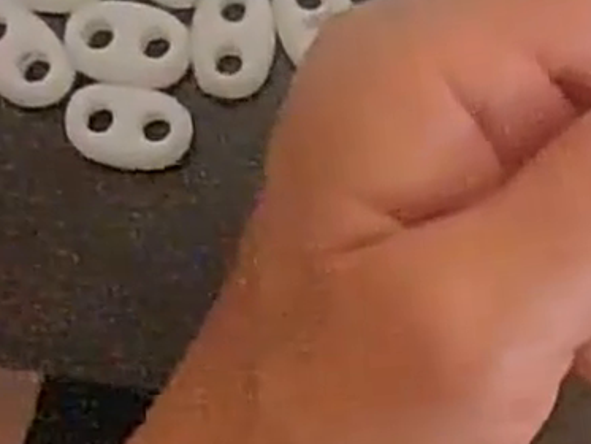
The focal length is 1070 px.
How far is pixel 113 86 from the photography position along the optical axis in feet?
0.693

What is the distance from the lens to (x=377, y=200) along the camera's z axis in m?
0.138

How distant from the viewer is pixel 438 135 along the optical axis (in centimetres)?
13.9

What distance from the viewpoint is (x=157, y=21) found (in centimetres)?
21.2

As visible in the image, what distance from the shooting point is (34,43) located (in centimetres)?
21.2

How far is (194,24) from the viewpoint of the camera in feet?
0.697

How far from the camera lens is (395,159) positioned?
0.138 meters

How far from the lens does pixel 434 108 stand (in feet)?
0.457

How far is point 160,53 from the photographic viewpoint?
0.212m

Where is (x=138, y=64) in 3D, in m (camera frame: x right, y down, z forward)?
(-0.028, -0.029, 0.211)

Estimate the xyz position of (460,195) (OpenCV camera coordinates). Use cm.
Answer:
(2.1, -0.3, 13.8)

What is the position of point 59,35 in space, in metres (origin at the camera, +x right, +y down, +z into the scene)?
(-0.042, -0.034, 0.213)
